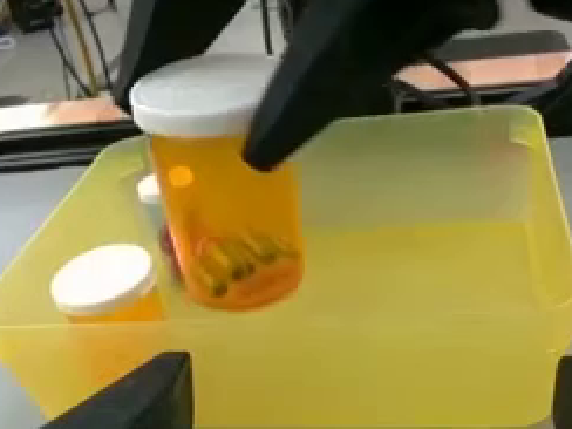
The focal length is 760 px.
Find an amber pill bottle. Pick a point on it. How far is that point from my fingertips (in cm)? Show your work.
Where the fingertips would meet: at (379, 386), depth ≈ 11.0 cm
Amber pill bottle: at (226, 212), depth ≈ 20.3 cm
Forward = object depth - fingertip depth = 20.3 - 11.0 = 9.3 cm
Right of the fingertips ≈ -3.2 cm
Down from the fingertips ≈ -3.0 cm
Total distance = √(forward² + right² + down²) = √(9.3² + (-3.2)² + (-3.0)²) = 10.3 cm
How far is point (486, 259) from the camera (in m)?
0.41
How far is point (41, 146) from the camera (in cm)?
62.4
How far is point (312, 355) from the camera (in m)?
0.29
